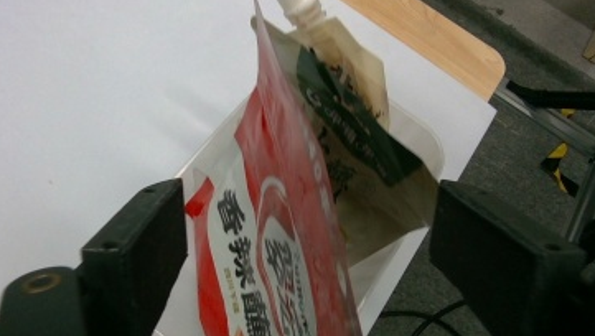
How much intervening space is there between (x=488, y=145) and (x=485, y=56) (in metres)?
0.798

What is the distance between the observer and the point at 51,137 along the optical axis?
0.954ft

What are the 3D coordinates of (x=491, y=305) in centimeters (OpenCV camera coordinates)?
(4.3, 3.0, 8.0)

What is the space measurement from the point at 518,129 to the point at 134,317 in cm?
133.1

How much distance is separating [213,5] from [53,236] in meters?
0.261

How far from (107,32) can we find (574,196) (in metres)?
1.286

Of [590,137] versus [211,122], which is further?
[590,137]

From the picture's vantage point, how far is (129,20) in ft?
1.121

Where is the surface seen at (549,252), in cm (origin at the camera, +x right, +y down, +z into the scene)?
(4.6, 1.6, 6.7)

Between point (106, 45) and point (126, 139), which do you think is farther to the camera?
point (106, 45)

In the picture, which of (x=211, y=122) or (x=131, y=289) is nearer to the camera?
(x=131, y=289)

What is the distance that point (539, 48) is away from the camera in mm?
1282

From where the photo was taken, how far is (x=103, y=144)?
296 mm

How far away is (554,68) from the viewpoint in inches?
49.75

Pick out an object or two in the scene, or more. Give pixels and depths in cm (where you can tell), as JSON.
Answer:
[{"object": "spouted pouch", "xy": [342, 86], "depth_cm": 17.1}, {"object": "red packet", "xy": [276, 252]}]

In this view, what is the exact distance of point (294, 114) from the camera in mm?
122

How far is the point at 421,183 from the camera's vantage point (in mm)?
166

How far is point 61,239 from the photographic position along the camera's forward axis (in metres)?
0.265
